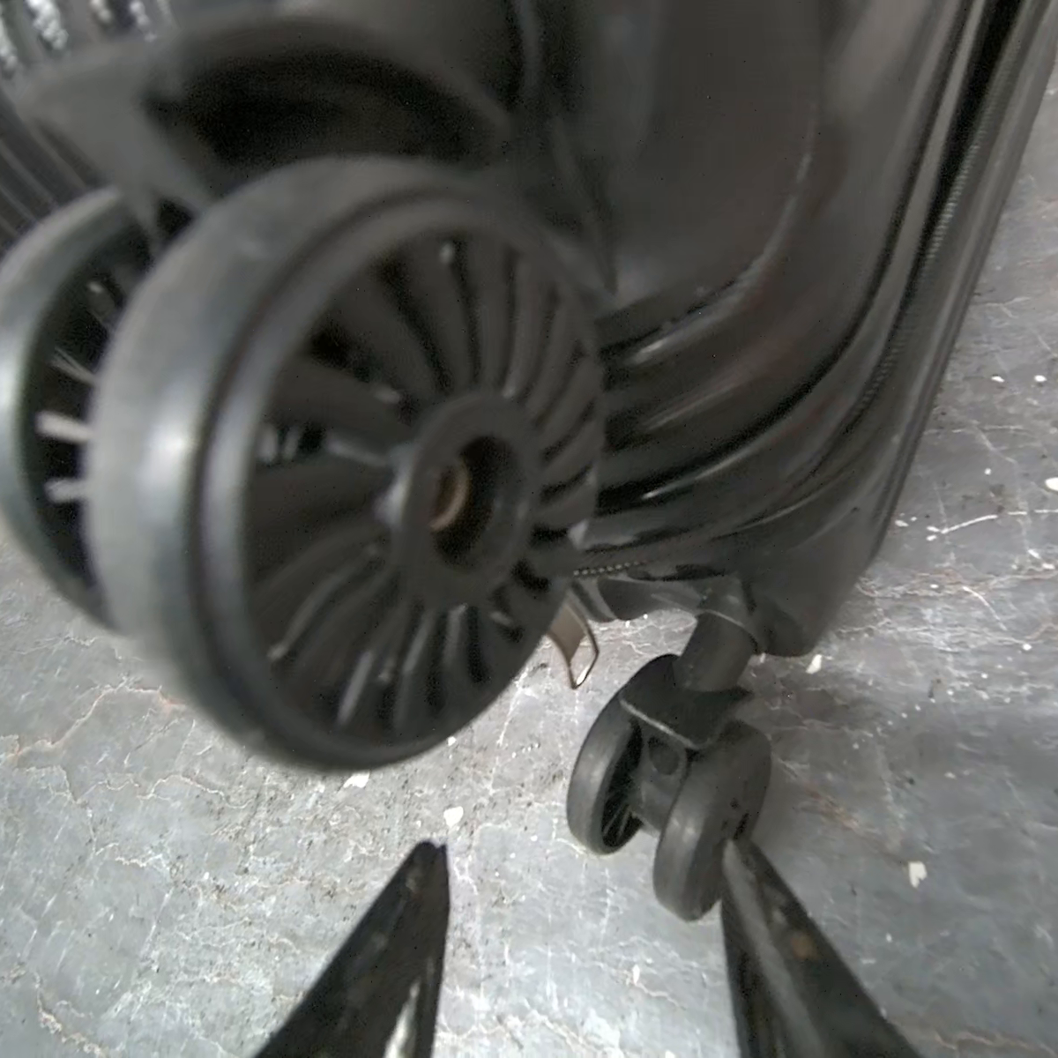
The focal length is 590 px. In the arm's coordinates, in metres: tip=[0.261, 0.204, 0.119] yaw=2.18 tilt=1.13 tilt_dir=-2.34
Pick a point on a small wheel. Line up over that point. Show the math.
Small wheel: at (678, 805)
Where the gripper would land: (692, 909)
Gap right in the image ≈ 0.000 m
Gap up in the image ≈ 0.019 m
Image right, in the arm's axes = (cos(yaw), sin(yaw)) = (cos(2.18), sin(2.18)) = (-0.572, 0.820)
Image up, in the arm's axes = (-sin(yaw), cos(yaw)) = (-0.820, -0.572)
Move = gap right × image right + gap up × image up = 0.000 × (-0.572, 0.820) + 0.019 × (-0.820, -0.572) = (-0.016, -0.011) m
Goal = tip + move = (0.261, 0.204) + (-0.016, -0.011) = (0.245, 0.193) m
Distance to move = √((-0.016)² + (-0.011)²) = 0.019 m
Lined up before moving (within 0.02 m)? 0.019 < 0.02, so yes
